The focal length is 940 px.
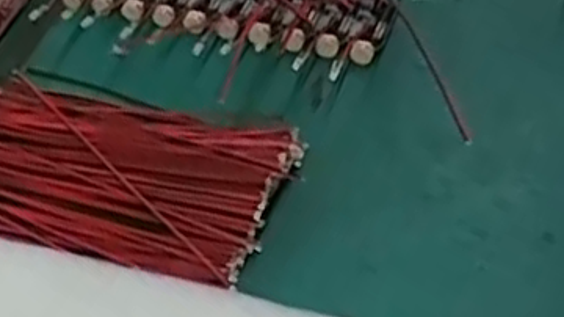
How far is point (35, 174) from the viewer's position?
0.360 metres

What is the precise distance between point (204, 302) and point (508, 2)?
0.694 ft

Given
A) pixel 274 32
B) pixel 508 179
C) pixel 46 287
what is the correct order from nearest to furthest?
pixel 46 287 → pixel 508 179 → pixel 274 32

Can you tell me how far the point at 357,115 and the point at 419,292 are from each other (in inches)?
3.50

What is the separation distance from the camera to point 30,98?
37.6 centimetres

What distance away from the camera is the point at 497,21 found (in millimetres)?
429

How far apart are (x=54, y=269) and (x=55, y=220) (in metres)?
0.022

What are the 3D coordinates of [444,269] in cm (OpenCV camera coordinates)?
(5.8, 4.0, 34.3)

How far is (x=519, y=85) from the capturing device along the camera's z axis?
1.318 ft

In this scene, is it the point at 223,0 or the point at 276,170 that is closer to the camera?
the point at 276,170

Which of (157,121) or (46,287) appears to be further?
(157,121)

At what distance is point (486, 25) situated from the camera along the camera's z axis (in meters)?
0.426

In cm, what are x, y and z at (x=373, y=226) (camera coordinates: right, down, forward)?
(3.4, 2.5, 35.4)

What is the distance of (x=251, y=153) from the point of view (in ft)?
1.180

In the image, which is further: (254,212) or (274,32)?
(274,32)

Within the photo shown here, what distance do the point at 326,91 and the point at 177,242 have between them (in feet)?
0.341

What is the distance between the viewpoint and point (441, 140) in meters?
0.379

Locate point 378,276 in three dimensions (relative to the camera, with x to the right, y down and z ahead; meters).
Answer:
(0.034, 0.042, 0.341)

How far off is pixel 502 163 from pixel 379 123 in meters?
0.051

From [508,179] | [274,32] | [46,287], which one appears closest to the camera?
[46,287]

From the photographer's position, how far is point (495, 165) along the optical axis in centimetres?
37.3

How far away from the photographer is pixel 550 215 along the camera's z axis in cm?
35.8

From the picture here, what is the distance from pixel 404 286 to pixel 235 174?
0.074m
